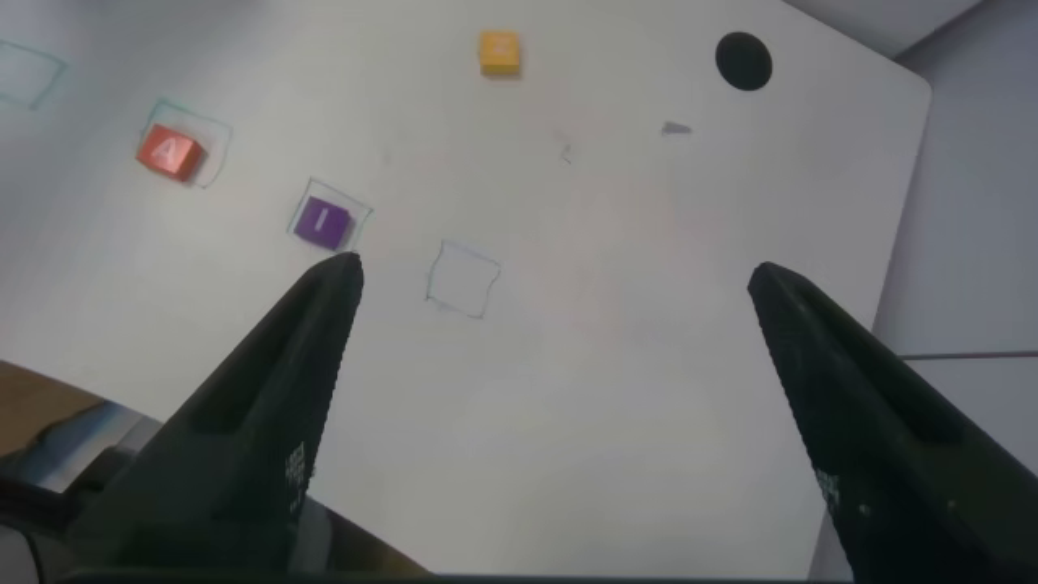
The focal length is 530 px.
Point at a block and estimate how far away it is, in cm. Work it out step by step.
Location: (171, 153)
Opposite edges: (161, 172), (181, 133)
Size in the image = √((181 − 161)² + (172 − 133)²) = 44 px
True size ≈ 3.1 cm
Depth = focal length × true size / size in the image = 530 × 3.1 / 44 = 37.3 cm
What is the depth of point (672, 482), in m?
0.424
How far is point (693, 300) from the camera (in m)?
0.449
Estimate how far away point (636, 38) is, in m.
0.470
